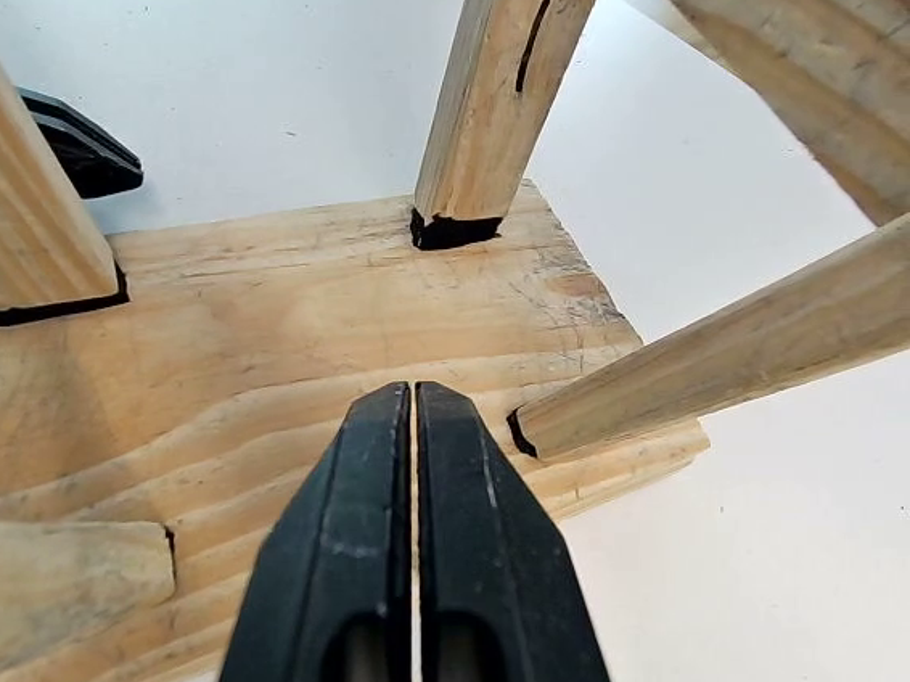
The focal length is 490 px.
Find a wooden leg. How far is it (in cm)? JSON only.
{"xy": [518, 31], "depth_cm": 13.6}
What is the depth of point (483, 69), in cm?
14.5
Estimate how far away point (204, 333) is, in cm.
15.7
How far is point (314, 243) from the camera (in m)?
0.184
